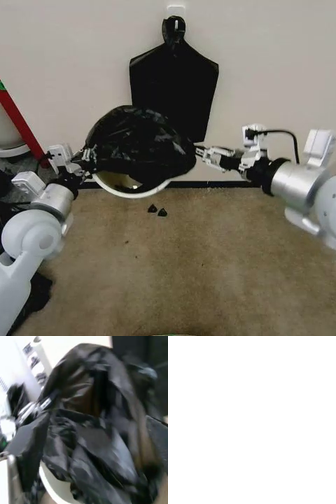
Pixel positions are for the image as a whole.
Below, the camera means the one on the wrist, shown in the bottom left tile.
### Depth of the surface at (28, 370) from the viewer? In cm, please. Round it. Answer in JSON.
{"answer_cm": 125}

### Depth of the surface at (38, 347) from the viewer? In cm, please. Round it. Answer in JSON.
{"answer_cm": 101}

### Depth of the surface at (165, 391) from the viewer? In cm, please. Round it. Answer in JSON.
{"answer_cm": 37}

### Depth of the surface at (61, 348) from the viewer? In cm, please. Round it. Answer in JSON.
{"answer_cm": 64}

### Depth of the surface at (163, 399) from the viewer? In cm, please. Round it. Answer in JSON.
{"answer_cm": 39}

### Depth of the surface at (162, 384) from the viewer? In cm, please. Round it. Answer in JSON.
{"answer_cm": 36}

